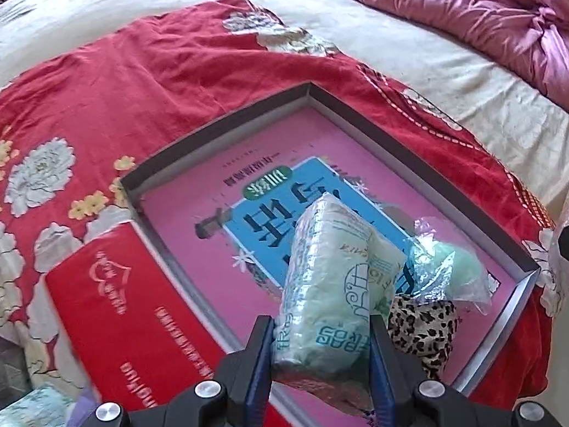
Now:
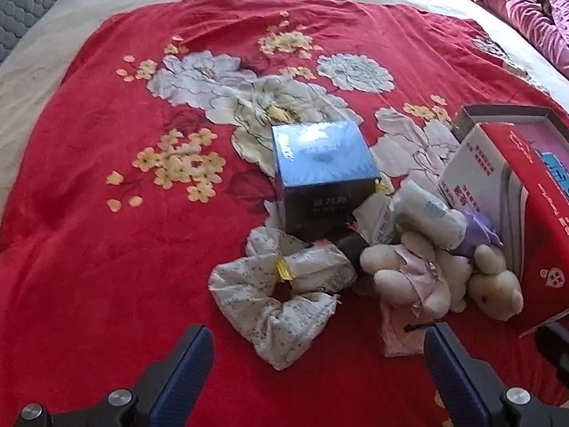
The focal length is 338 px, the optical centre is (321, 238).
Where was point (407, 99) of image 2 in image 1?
[81, 190]
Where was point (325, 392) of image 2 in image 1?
out of view
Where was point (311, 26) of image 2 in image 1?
[16, 121]
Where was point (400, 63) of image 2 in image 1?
[92, 125]
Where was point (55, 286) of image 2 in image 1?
out of view
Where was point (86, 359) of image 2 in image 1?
out of view
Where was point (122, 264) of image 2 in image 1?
out of view
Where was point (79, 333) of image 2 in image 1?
out of view
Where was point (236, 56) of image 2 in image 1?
out of view
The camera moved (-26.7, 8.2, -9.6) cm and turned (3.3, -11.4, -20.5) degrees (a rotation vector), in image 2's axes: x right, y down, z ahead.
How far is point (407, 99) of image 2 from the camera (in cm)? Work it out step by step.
Match in image 1: (81, 190)
Lens distortion: too large to triangulate
Estimated depth ≈ 41.0 cm
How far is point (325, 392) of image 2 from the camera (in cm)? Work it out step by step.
Match in image 1: out of view, so can't triangulate
Estimated depth ≈ 21.9 cm
